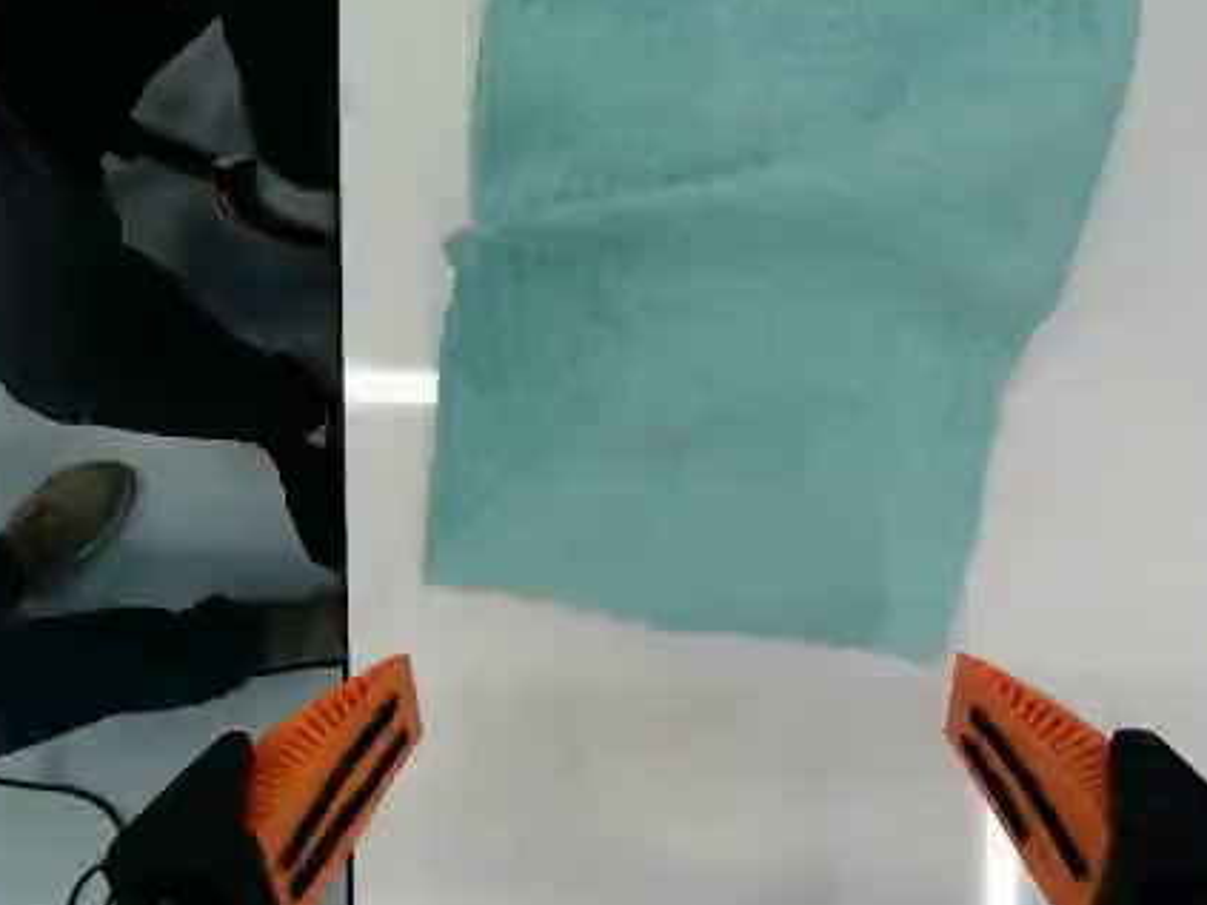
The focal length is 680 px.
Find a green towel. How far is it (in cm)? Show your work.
Position in the image: (794, 109)
Edge pixels: (471, 170), (1059, 287)
Apparent size = sqrt((1059 - 471)**2 + (287 - 170)**2) = 600 px
Real size ~ 17.5 cm
Distance from the camera = focal length * real size / apparent size = 680 * 17.5 / 600 = 19.8 cm
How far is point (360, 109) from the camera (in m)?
0.218
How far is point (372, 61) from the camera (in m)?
0.218
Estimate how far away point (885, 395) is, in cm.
20.1
